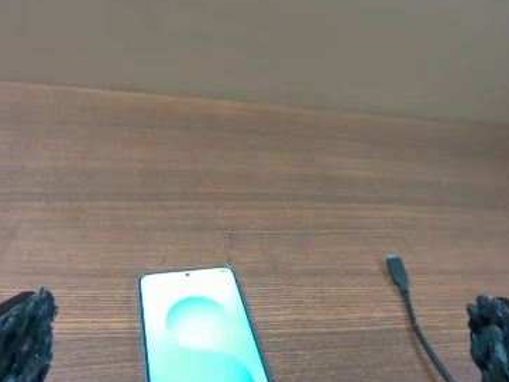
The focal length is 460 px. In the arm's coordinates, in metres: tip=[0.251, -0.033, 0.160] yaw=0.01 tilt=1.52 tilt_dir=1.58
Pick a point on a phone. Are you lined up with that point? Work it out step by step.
Phone: pixel (205, 368)
Going straight down, the gripper lands: below the picture
Gap right in the picture ~ -0.008 m
Gap up in the picture ~ 0.105 m
Picture right, in the arm's axes = (cos(yaw), sin(yaw)) = (cos(0.01), sin(0.01)) = (1.000, 0.010)
Picture up, in the arm's axes = (-sin(yaw), cos(yaw)) = (-0.010, 1.000)
Move = gap right * picture right + gap up * picture up = -0.008 * (1.000, 0.010) + 0.105 * (-0.010, 1.000) = (-0.009, 0.105) m
New position = tip + move = (0.251, -0.033) + (-0.009, 0.105) = (0.242, 0.072) m
Distance to move = sqrt((-0.009)**2 + 0.105**2) = 0.105 m
Lined up (within 0.02 m)? 0.105 >= 0.02, so no
